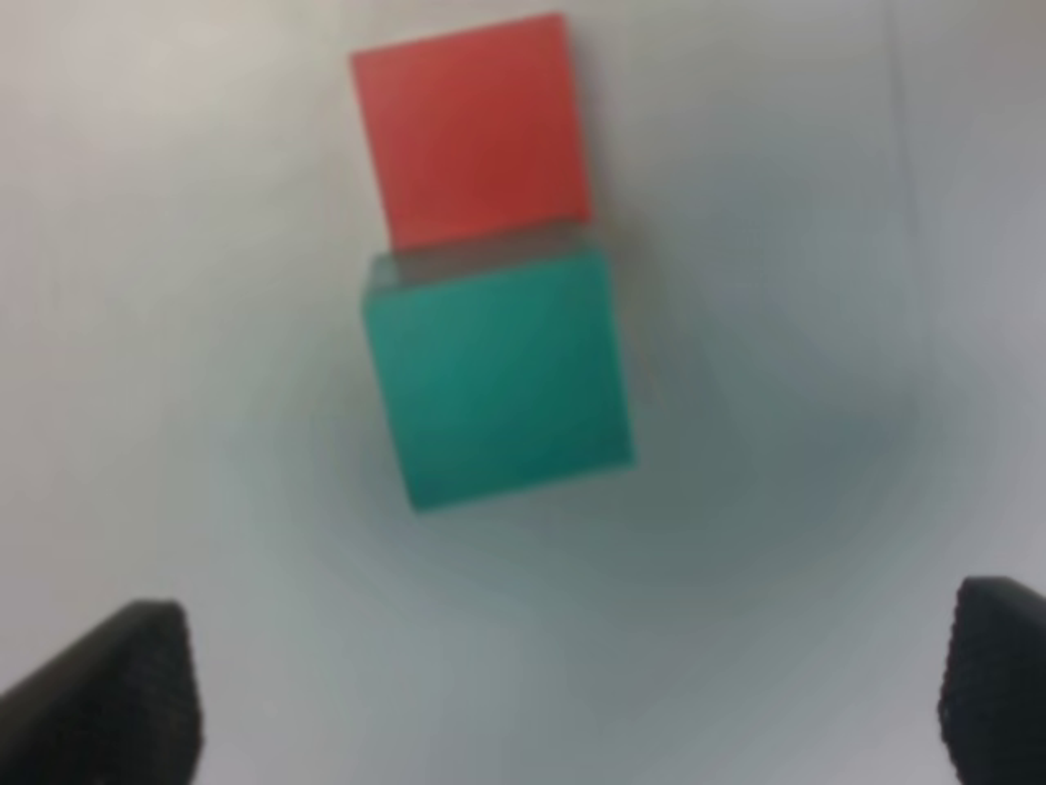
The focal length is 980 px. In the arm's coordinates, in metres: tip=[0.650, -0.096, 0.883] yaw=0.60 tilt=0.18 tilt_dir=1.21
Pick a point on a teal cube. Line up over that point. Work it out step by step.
Teal cube: at (492, 334)
Spot straight below the gripper: (498, 487)
Gap right in the image ≈ -0.002 m
Gap up in the image ≈ 0.028 m
Image right, in the arm's axes = (cos(yaw), sin(yaw)) = (cos(0.60), sin(0.60)) = (0.825, 0.565)
Image up, in the arm's axes = (-sin(yaw), cos(yaw)) = (-0.565, 0.825)
Move = gap right * image right + gap up * image up = -0.002 * (0.825, 0.565) + 0.028 * (-0.565, 0.825) = (-0.017, 0.022) m
Target = tip + move = (0.650, -0.096) + (-0.017, 0.022) = (0.633, -0.074) m
Distance to move = sqrt((-0.017)^2 + 0.022^2) = 0.028 m
Lined up before moving (within 0.02 m)? 0.028 >= 0.02, so no
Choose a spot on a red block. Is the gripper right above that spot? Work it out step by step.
Red block: at (469, 113)
Spot straight below the gripper: (498, 487)
Gap right in the image ≈ -0.001 m
Gap up in the image ≈ 0.062 m
Image right, in the arm's axes = (cos(yaw), sin(yaw)) = (cos(0.60), sin(0.60)) = (0.825, 0.565)
Image up, in the arm's axes = (-sin(yaw), cos(yaw)) = (-0.565, 0.825)
Move = gap right * image right + gap up * image up = -0.001 * (0.825, 0.565) + 0.062 * (-0.565, 0.825) = (-0.036, 0.051) m
Target = tip + move = (0.650, -0.096) + (-0.036, 0.051) = (0.614, -0.045) m
Distance to move = sqrt((-0.036)^2 + 0.051^2) = 0.062 m
Lined up (within 0.02 m)? 0.062 >= 0.02, so no
